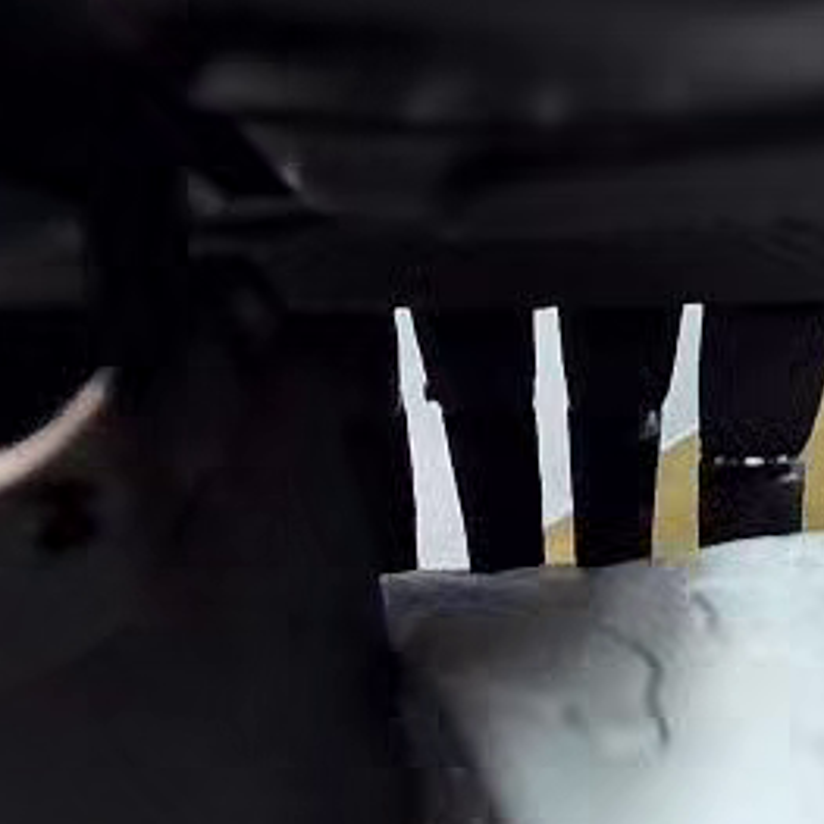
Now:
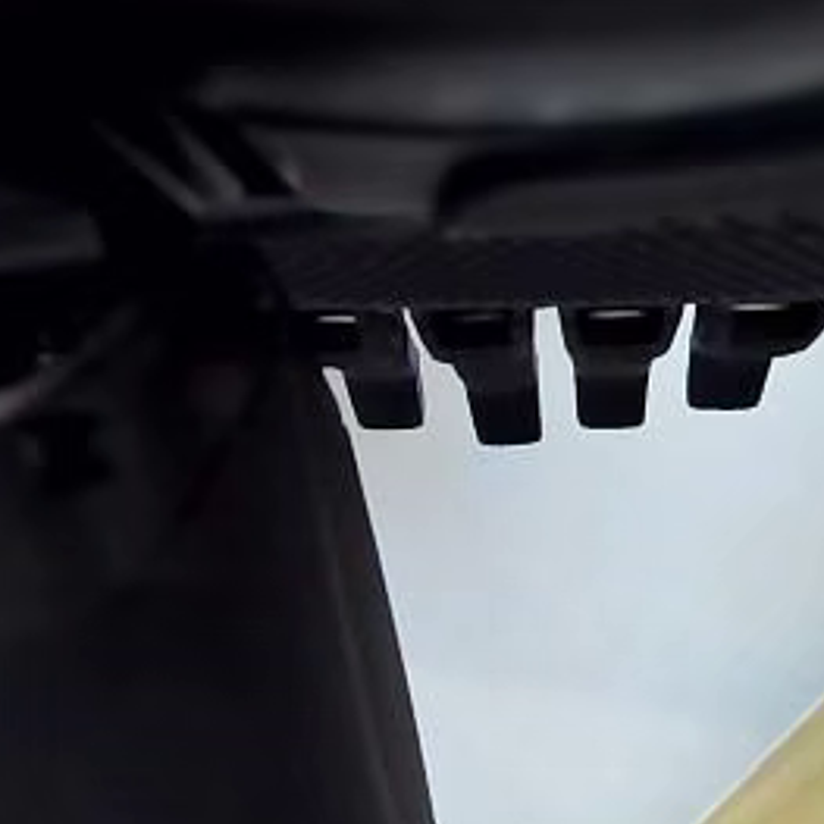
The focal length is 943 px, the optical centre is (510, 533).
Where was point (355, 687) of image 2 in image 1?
on the gripper
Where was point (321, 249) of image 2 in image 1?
on the gripper
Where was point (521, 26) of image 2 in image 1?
on the gripper
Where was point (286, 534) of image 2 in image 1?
on the gripper
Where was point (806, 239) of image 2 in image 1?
on the gripper
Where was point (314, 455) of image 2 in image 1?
on the gripper
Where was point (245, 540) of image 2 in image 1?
on the gripper
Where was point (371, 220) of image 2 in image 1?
on the gripper
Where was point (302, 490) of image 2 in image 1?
on the gripper
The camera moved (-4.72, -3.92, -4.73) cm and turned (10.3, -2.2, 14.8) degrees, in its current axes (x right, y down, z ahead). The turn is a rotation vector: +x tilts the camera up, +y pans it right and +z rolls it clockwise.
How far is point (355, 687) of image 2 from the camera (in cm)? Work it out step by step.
Same point in image 1: it moves with the camera, so can't triangulate
Depth by eye ≈ 6.4 cm
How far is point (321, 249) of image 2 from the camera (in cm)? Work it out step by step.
Same point in image 1: it moves with the camera, so can't triangulate
Depth by eye ≈ 6.6 cm
